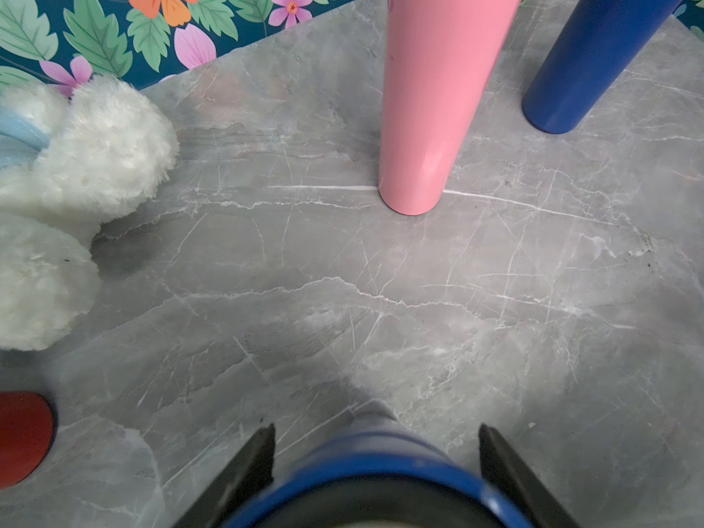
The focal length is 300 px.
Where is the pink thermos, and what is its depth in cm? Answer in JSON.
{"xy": [422, 117], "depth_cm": 17.7}
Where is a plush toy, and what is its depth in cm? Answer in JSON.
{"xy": [57, 187], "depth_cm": 20.8}
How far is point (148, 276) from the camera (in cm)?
26.5
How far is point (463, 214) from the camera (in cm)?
29.2
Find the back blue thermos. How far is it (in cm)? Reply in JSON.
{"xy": [578, 66], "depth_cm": 26.3}
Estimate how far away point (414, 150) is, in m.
0.206
